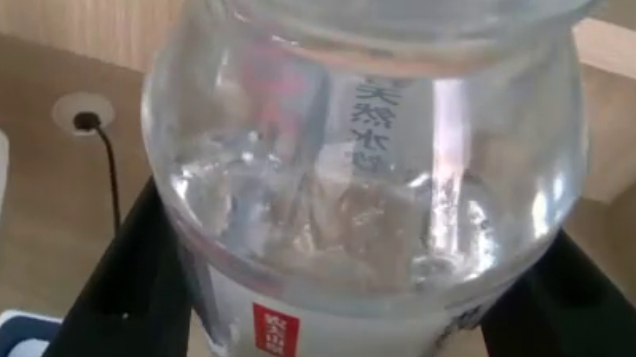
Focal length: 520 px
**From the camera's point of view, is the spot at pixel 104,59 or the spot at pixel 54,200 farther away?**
Looks like the spot at pixel 104,59.

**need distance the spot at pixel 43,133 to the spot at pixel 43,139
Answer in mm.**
Close to 8 millimeters.

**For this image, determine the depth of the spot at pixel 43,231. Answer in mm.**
Around 401 millimeters.

